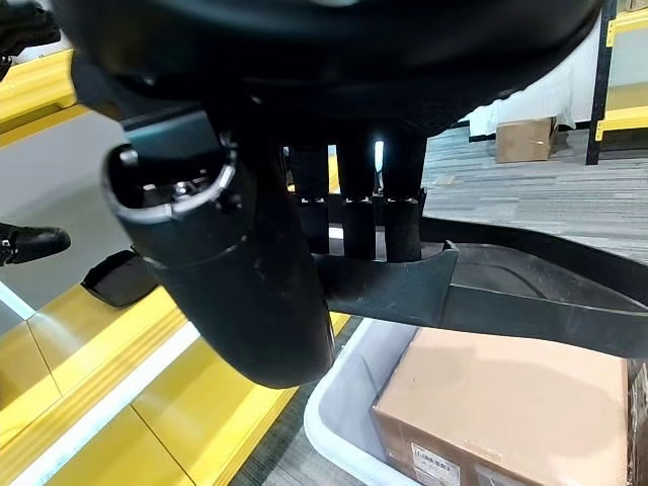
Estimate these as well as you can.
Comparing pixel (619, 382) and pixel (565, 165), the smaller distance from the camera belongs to pixel (619, 382).
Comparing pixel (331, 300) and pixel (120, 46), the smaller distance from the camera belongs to pixel (120, 46).
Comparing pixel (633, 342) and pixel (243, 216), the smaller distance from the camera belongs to pixel (243, 216).
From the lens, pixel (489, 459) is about 379 millimeters away.
